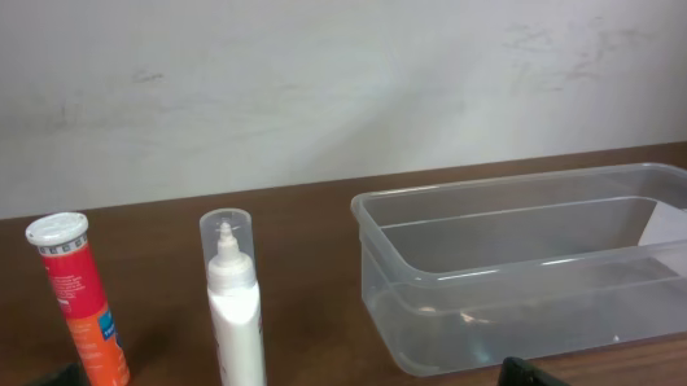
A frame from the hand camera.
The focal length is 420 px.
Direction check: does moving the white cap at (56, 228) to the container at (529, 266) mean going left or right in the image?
Right
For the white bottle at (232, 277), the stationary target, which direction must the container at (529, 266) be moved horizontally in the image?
Left
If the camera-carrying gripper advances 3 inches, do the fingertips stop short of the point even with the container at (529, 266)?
Yes
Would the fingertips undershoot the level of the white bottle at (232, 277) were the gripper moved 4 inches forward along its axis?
Yes
